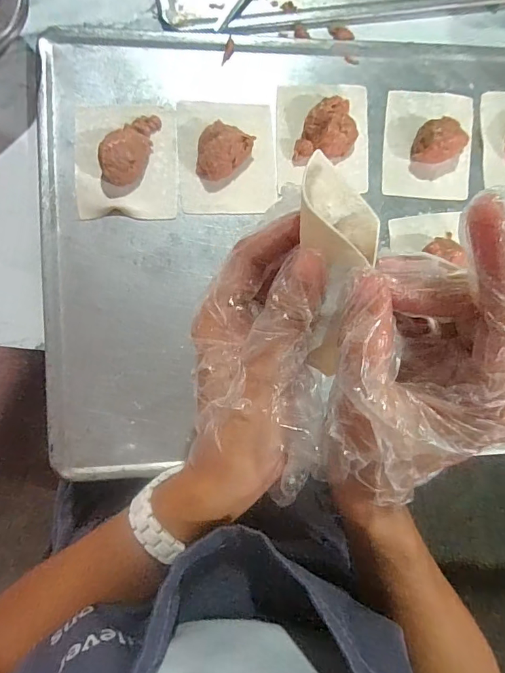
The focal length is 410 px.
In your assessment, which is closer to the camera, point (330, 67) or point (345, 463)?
point (345, 463)

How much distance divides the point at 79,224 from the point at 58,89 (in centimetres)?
10.0

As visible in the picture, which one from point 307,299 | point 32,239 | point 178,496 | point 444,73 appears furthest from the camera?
point 444,73

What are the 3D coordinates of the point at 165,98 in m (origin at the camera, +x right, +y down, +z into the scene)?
(-0.066, -0.180, 0.312)

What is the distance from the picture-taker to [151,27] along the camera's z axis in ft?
1.02

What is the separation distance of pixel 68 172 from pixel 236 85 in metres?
0.14

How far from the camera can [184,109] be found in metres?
0.31

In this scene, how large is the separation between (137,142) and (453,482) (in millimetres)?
1249

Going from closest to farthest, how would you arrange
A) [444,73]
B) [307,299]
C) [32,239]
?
1. [307,299]
2. [32,239]
3. [444,73]

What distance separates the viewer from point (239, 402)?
0.18 m

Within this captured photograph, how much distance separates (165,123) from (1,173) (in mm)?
126

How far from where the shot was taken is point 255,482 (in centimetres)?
19.2

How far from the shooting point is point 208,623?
8.83 inches

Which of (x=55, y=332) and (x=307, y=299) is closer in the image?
(x=307, y=299)

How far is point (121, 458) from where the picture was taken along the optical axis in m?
0.31

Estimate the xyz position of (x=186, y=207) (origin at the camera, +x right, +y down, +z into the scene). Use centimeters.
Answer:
(-5.0, -9.9, 31.5)

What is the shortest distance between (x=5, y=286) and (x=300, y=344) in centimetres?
24.2

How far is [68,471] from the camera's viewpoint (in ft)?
0.98

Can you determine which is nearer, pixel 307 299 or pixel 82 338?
pixel 307 299

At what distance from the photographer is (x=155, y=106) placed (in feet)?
1.02

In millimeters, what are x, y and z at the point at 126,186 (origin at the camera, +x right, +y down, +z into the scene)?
(-94, -113, 309)

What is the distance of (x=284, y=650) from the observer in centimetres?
21.6
